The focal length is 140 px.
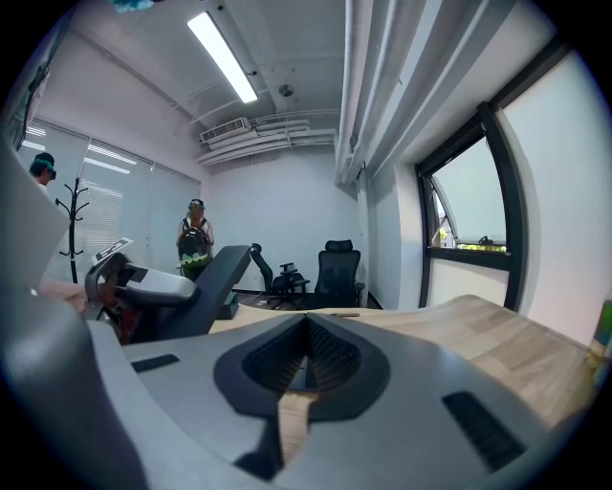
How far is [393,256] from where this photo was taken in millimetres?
1379

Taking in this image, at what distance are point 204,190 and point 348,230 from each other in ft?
9.851

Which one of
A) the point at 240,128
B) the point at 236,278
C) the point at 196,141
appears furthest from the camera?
the point at 196,141

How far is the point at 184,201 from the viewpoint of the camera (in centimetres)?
216.6

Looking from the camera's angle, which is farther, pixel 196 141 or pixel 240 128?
pixel 196 141

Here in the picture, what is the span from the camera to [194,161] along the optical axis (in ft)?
7.388

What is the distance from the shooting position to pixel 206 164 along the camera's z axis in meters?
2.406

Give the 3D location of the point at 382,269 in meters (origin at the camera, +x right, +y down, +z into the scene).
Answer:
(0.996, 0.331, 1.719)

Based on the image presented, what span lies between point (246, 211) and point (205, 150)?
174.8 centimetres

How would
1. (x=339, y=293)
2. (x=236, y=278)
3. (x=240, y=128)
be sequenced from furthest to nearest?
(x=240, y=128)
(x=339, y=293)
(x=236, y=278)

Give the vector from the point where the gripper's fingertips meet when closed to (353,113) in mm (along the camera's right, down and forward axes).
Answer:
(372, -1028, 729)

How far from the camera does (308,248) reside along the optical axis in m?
2.418

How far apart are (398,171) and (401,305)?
1314 mm

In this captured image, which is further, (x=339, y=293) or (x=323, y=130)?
(x=323, y=130)

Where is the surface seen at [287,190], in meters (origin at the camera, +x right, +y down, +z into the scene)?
(-0.303, -0.930, 2.456)

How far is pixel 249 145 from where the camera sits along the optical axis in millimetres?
2172

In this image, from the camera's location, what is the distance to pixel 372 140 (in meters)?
1.085

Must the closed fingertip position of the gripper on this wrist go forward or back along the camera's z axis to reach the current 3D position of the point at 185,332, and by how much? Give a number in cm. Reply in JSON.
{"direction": "back", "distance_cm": 2.0}

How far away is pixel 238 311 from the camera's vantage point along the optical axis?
571 mm

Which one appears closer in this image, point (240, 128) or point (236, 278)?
point (236, 278)

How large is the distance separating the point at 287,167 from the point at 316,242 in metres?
1.475

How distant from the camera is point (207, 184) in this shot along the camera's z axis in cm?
266.8

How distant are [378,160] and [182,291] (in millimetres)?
2047

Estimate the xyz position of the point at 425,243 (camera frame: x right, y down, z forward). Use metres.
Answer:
(1.143, -0.001, 1.143)

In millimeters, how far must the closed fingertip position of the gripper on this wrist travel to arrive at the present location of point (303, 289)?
1384

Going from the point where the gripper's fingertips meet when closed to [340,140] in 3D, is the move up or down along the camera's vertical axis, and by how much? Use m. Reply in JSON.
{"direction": "up", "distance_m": 1.039}

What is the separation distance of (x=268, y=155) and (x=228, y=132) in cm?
85.3
